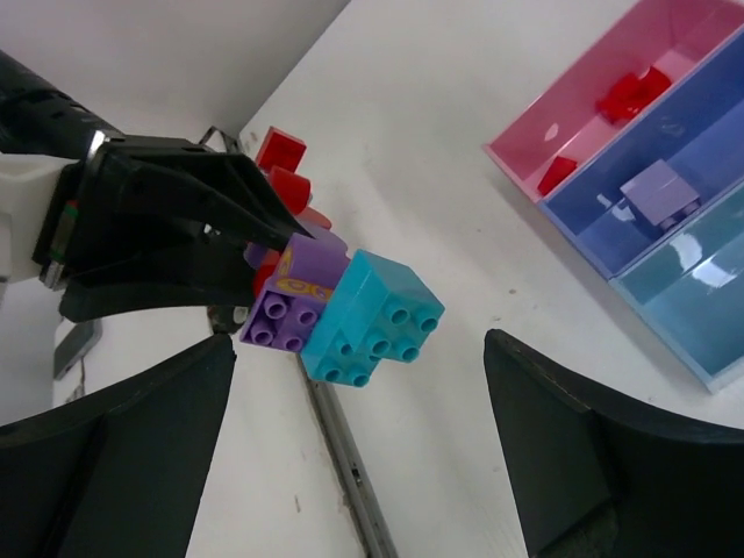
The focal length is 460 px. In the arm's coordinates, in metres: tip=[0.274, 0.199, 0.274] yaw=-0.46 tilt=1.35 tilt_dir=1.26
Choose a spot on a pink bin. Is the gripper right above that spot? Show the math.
Pink bin: at (670, 35)
Where the gripper would land: (562, 424)
Offset right in the picture ≈ 0.139 m
Offset up in the picture ≈ 0.273 m
Picture right, in the arm's axes = (cos(yaw), sin(yaw)) = (cos(-0.46), sin(-0.46)) = (0.896, -0.444)
Picture up, in the arm's axes = (-sin(yaw), cos(yaw)) = (0.444, 0.896)
Move = offset right × picture right + offset up × picture up = 0.139 × (0.896, -0.444) + 0.273 × (0.444, 0.896) = (0.246, 0.183) m
New position = tip + move = (0.274, 0.199) + (0.246, 0.183) = (0.520, 0.382) m
Distance to move = √(0.246² + 0.183²) = 0.307 m
Lined up (within 0.02 m)? 0.307 ≥ 0.02, so no
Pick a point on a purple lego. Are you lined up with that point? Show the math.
Purple lego: at (659, 194)
Where the gripper would land: (562, 424)
Offset right in the picture ≈ 0.100 m
Offset up in the picture ≈ 0.136 m
Picture right, in the arm's axes = (cos(yaw), sin(yaw)) = (cos(-0.46), sin(-0.46)) = (0.896, -0.444)
Picture up, in the arm's axes = (-sin(yaw), cos(yaw)) = (0.444, 0.896)
Move = offset right × picture right + offset up × picture up = 0.100 × (0.896, -0.444) + 0.136 × (0.444, 0.896) = (0.150, 0.077) m
New position = tip + move = (0.274, 0.199) + (0.150, 0.077) = (0.424, 0.276) m
Distance to move = √(0.150² + 0.077²) = 0.169 m
Lined up (within 0.02 m)? 0.169 ≥ 0.02, so no
